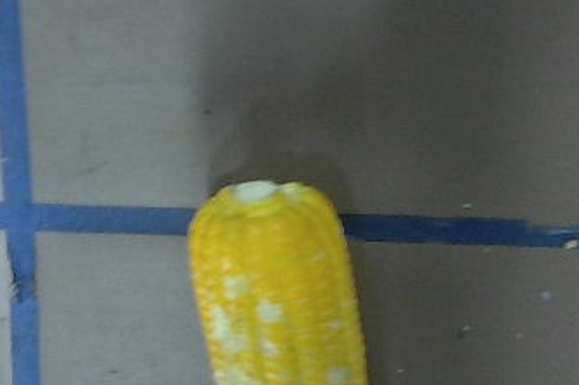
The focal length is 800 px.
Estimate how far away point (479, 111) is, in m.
0.235
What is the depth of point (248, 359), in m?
0.231
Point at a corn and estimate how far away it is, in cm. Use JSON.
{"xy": [267, 246], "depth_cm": 22.4}
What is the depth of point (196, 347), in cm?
24.9
